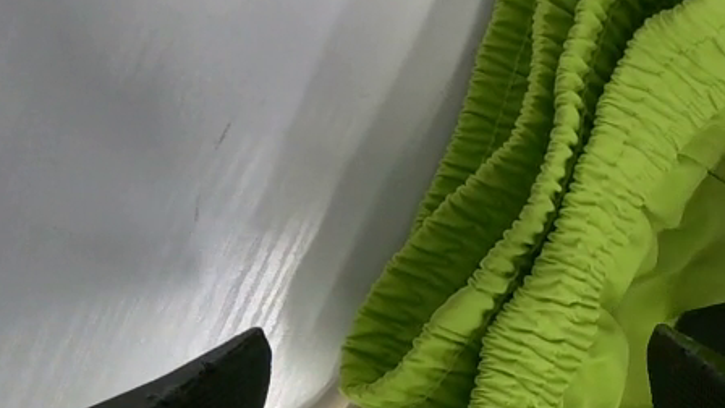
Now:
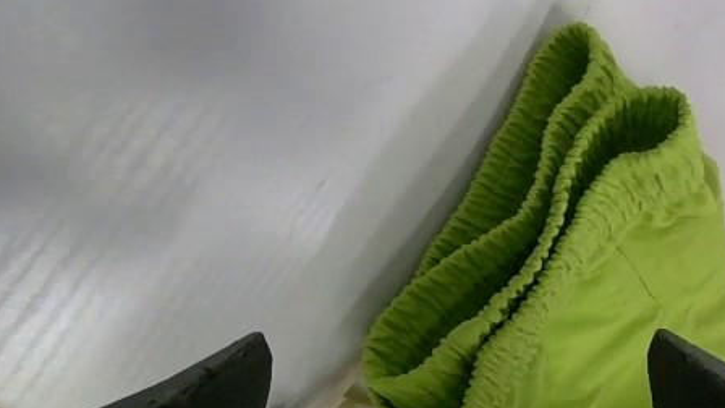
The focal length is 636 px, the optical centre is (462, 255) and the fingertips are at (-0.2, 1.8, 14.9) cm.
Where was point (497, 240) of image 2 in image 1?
[492, 179]
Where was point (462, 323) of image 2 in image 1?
[448, 299]
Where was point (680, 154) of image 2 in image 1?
out of view
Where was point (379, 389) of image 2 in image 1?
[363, 401]
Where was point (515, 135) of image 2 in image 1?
[509, 39]
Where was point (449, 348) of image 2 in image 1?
[433, 336]
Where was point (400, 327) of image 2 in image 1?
[392, 318]
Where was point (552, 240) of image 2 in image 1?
[564, 164]
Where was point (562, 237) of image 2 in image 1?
[580, 157]
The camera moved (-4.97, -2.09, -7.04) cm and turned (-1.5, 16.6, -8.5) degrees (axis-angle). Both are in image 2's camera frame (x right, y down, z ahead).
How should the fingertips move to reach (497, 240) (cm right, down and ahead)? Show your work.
Same point in image 1: (492, 179)
Lens distortion: small
Without the rotation = (492, 179) rotated by (1.5, -16.6, 8.5) degrees = (318, 151)
Shift in x = 318 − 497 = -179 px
Pixels from centre = 318 − 462 = -144 px
Depth = (focal length × move right − pixels from centre × move ahead) ÷ shift = (636 × (-4.97) − (-144) × (-7.04)) ÷ (-179) = (-3160.92 − 1013.76) ÷ (-179) = -4174.68 ÷ (-179) = 23.3 cm
Right of the camera = (x − centre x) × depth ÷ focal length = (497 − 462) × 23.3 ÷ 636 = 1.3 cm
Down from the camera = (y − centre y) × depth ÷ focal length = (240 − 255) × 23.3 ÷ 636 = -0.5 cm
Offset = (right, down, depth) − fingertips = (1.3, -0.5, 23.3) − (-0.2, 1.8, 14.9) = (1.5, -2.3, 8.4) cm
Between the fingers? no
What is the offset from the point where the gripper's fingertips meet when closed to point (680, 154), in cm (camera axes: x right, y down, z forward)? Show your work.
Same point in image 1: out of view, so can't triangulate
Estimated depth ≈ 23.0 cm
Right of the camera = (x − centre x) × depth ÷ focal length = (680 − 462) × 23.0 ÷ 636 = 7.9 cm
Down from the camera = (y − centre y) × depth ÷ focal length = (154 − 255) × 23.0 ÷ 636 = -3.7 cm
Offset = (right, down, depth) − fingertips = (7.9, -3.7, 23.0) − (-0.2, 1.8, 14.9) = (8.1, -5.5, 8.1) cm
Between the fingers? no
